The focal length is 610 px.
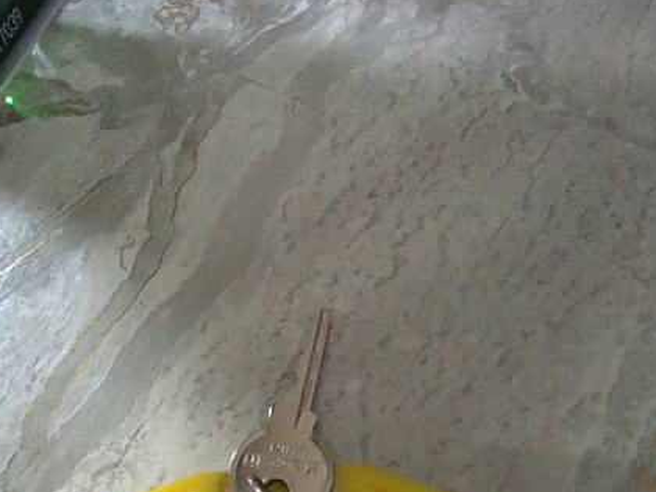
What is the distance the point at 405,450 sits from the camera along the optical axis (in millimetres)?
107

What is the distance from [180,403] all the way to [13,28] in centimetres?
16.4

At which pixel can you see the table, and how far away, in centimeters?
[556, 205], 13.0 centimeters

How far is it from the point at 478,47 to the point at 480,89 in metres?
0.02

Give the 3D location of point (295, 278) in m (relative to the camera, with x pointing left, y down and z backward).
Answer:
(0.007, 0.007, -0.131)

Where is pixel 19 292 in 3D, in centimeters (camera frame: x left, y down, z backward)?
(7.6, 1.1, -14.4)

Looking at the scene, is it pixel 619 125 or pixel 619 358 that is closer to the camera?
pixel 619 358

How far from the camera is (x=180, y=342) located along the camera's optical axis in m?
0.13

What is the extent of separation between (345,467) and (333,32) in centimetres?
12.9

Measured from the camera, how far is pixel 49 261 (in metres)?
0.15

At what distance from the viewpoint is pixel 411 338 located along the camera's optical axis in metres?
0.12

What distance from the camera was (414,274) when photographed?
0.417ft

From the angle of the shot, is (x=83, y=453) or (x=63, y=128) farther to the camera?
(x=63, y=128)

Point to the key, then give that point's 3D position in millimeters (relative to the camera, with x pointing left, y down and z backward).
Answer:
(286,466), at (7, 39, -105)

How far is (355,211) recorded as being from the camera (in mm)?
139

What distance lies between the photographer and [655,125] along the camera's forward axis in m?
0.14

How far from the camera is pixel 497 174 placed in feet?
0.45

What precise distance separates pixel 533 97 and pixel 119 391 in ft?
0.38
